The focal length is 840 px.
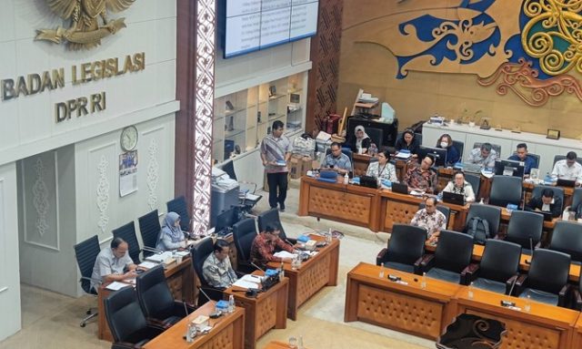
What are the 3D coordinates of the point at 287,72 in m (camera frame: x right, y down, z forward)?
(-0.06, -2.07, 16.95)

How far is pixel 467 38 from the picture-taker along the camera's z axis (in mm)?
17703

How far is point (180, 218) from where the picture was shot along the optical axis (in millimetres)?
12516

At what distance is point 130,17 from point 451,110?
892cm

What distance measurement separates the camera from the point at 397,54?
18469 mm

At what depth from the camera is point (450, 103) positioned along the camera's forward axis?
719 inches

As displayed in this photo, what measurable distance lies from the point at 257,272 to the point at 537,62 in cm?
917

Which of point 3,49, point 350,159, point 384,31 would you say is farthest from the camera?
point 384,31

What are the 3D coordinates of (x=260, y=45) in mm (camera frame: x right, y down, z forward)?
(-554, -2347, 15180)

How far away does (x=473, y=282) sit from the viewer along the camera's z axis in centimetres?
1138

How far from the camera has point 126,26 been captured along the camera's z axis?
11445 mm

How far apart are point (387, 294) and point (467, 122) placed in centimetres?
821

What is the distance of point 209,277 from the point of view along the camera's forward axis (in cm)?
1059

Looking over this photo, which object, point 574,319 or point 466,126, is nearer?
point 574,319

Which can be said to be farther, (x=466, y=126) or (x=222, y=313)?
(x=466, y=126)

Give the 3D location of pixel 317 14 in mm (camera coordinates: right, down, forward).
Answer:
(564, -3363, 17547)

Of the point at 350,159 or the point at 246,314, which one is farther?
the point at 350,159

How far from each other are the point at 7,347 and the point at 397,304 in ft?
16.0

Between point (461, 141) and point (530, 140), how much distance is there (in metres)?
1.40

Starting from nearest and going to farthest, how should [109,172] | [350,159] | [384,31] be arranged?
[109,172]
[350,159]
[384,31]

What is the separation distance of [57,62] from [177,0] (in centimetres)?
274

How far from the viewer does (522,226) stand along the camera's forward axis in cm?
1279

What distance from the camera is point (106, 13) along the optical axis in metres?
11.0
